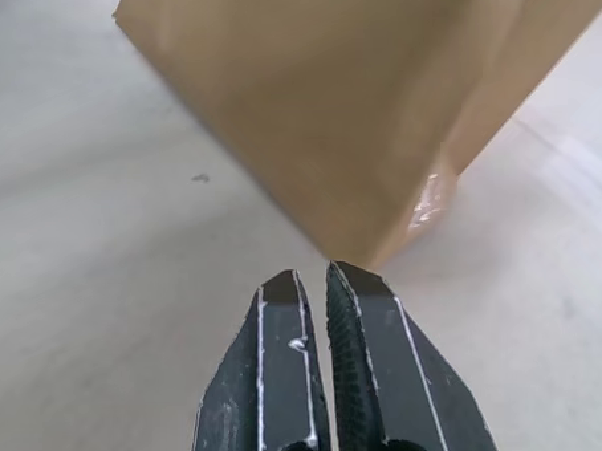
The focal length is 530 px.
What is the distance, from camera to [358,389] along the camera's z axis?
6.7cm

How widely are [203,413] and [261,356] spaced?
10 mm

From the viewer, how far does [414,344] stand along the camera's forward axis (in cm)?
7.2

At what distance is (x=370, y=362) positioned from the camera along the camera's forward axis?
68mm

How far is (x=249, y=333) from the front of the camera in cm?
7.4

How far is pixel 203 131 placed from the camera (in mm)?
269

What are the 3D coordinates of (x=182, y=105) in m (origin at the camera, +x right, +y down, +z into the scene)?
(-0.065, -0.065, 0.280)

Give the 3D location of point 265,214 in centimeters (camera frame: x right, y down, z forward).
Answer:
(-1.6, -0.5, 23.8)

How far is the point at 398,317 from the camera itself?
7.5 centimetres

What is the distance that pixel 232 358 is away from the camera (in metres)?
0.07

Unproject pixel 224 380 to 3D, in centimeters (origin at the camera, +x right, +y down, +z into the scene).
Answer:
(-1.0, 2.0, 6.8)

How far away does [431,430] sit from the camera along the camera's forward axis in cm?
6.1

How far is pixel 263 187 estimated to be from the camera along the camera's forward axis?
248mm
